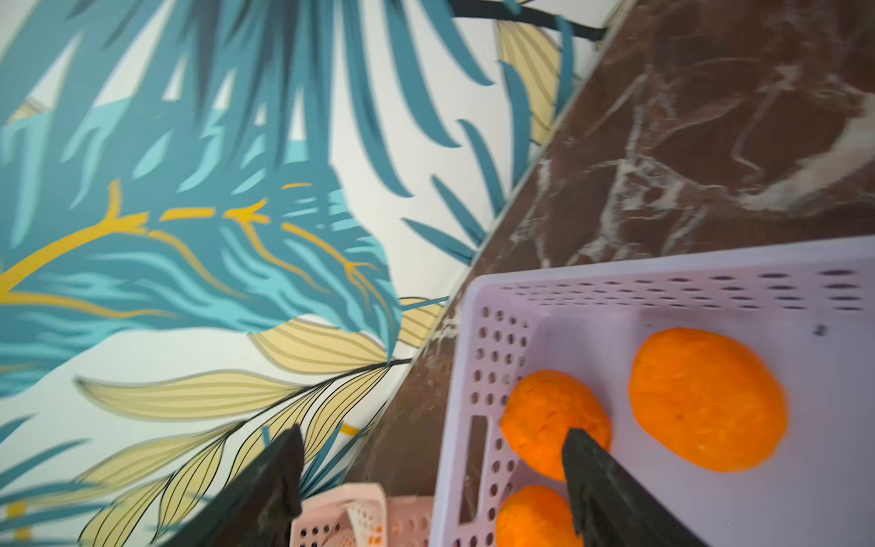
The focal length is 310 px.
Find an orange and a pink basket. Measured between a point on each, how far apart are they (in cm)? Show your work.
Orange: pixel (706, 395), depth ≈ 14.4 cm
Pink basket: pixel (788, 299), depth ≈ 13.6 cm
Offset across the image ≈ 5.2 cm
Depth offset = 14.4 − 13.6 = 0.8 cm
Distance = √(offset across the image² + depth offset²) = √(5.2² + 0.8²) = 5.3 cm
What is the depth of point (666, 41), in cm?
24.8
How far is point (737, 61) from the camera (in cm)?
20.4
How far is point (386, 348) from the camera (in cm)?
43.8
